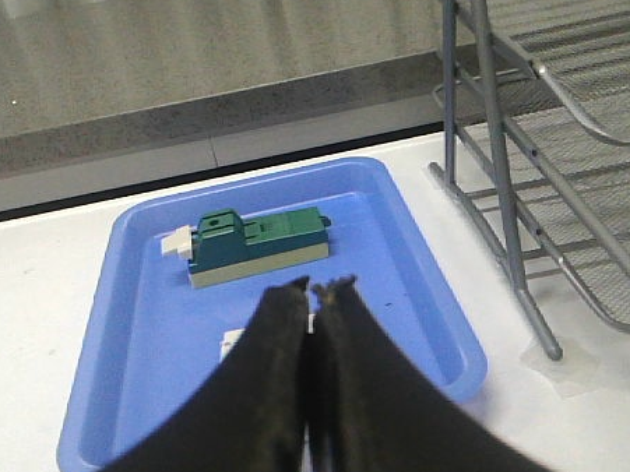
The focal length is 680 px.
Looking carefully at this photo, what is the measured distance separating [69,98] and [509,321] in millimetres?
538

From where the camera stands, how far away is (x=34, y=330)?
0.57m

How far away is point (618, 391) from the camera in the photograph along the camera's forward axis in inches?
16.64

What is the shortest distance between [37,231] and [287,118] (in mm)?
285

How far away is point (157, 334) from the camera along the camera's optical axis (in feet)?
1.75

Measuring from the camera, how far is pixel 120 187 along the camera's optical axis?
74.8 cm

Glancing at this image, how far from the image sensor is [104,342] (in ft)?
1.64

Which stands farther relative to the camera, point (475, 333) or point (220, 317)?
point (220, 317)

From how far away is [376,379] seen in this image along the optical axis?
8.6 centimetres

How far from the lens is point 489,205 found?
0.59 m

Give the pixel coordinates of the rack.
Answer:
(556,105)

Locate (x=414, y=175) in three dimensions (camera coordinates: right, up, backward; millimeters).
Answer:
(98, 60, -675)

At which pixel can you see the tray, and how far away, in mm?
(137, 344), 529 mm

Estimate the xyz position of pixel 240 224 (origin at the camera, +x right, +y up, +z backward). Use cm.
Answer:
(-6.2, 1.0, -57.6)

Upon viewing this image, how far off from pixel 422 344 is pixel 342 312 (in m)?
0.38

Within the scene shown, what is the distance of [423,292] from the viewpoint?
49.1 centimetres

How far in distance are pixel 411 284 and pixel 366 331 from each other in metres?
0.42

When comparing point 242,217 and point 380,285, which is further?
point 242,217

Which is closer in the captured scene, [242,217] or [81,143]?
[242,217]
